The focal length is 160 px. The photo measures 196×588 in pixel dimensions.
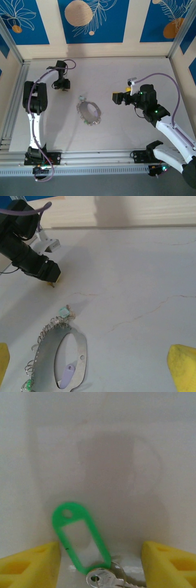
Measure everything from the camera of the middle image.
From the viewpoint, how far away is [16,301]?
1.645 ft

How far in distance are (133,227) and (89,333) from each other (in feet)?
1.322

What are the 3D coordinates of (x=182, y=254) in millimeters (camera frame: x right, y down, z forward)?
(210, -99, 417)

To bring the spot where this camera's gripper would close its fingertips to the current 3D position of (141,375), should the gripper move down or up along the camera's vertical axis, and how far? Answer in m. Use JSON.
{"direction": "down", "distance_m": 0.104}

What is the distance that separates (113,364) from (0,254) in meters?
0.716

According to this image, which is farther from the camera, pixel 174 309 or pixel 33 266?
pixel 33 266

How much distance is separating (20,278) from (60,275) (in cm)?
17.6

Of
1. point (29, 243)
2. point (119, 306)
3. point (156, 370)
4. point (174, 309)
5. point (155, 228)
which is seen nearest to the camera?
point (156, 370)

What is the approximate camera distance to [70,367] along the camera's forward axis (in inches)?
12.50

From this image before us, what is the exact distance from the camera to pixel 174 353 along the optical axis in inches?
3.60

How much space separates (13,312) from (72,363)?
0.266 metres

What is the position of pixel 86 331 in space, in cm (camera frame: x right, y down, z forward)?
(-2.7, 8.4, 36.0)

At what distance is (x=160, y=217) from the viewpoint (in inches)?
20.10

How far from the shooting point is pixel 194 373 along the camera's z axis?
2.99 inches

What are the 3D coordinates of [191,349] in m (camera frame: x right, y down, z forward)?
(0.049, 0.029, 0.087)

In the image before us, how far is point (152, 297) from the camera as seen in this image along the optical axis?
36.5cm

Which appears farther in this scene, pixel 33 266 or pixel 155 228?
pixel 155 228

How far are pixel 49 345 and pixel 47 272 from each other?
7.55 inches

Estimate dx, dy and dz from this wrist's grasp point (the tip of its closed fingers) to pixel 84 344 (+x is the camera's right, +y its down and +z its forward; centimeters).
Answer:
(-2.4, 7.5, 24.7)

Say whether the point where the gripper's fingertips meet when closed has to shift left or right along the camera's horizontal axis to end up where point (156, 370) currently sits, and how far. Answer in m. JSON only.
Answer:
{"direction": "right", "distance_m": 0.103}

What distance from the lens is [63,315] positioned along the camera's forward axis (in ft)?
1.308

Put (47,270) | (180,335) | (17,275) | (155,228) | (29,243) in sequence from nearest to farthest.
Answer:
(180,335) < (47,270) < (155,228) < (17,275) < (29,243)

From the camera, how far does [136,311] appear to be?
355 millimetres

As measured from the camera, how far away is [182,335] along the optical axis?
0.299 m

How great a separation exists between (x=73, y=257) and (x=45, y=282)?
132 mm

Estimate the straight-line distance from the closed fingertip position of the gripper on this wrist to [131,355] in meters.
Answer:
0.233
